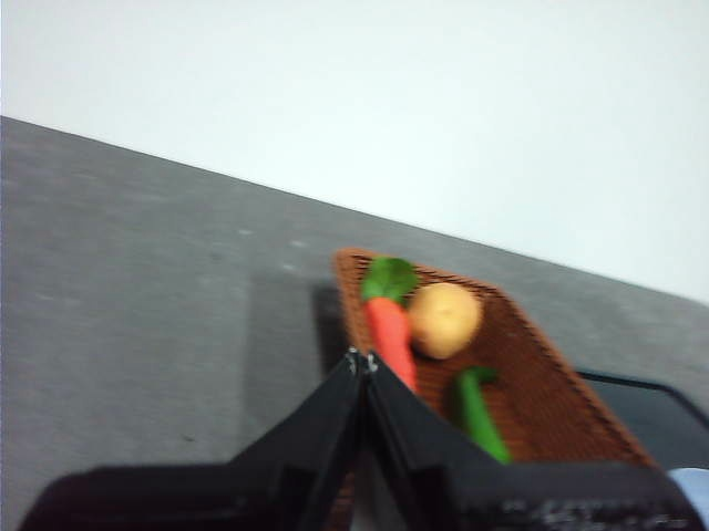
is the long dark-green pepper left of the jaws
nope
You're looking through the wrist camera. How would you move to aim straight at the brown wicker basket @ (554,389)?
right 15.1 cm, down 16.2 cm
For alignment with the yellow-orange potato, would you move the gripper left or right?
right
